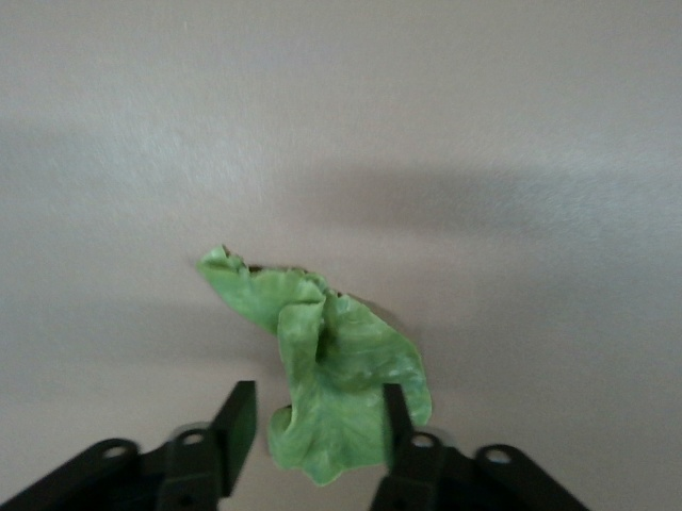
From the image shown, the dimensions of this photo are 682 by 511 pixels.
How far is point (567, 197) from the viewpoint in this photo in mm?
201

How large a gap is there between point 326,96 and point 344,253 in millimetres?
74

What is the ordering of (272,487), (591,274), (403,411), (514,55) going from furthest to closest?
(272,487)
(591,274)
(514,55)
(403,411)

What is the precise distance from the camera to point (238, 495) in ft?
0.761

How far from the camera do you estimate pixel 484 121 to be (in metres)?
0.193

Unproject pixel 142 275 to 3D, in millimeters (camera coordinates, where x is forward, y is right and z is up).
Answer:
(205, -101, -8)

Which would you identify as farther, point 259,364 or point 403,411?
point 259,364

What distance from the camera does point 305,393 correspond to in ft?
0.688

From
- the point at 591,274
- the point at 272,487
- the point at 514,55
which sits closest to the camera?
the point at 514,55

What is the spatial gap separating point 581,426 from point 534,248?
106 millimetres

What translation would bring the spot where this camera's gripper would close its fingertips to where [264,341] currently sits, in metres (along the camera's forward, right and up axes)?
(0.049, -0.031, 0.020)

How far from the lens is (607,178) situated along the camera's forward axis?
0.654 feet

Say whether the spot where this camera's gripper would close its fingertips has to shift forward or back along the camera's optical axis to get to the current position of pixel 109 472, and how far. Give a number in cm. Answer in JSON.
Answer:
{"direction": "back", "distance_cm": 6.5}

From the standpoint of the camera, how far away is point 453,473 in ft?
0.353

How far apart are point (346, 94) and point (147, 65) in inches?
3.59

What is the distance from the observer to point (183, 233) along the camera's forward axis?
0.201 m

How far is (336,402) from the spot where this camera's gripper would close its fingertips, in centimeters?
5.1

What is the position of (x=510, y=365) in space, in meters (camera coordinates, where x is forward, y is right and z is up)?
(0.218, 0.088, -0.056)

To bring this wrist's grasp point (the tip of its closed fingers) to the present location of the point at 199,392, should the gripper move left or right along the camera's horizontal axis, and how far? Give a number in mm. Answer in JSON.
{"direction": "left", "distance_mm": 66}

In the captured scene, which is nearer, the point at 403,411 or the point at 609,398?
the point at 403,411

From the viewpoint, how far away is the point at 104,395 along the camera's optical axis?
21.7cm

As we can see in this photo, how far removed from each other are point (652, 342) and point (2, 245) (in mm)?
335

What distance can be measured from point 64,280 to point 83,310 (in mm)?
17

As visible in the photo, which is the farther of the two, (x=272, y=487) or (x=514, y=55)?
(x=272, y=487)

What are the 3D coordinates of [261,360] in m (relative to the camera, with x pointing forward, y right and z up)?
(0.215, -0.043, -0.052)

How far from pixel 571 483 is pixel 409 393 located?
11.4cm

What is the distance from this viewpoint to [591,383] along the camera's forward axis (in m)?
0.221
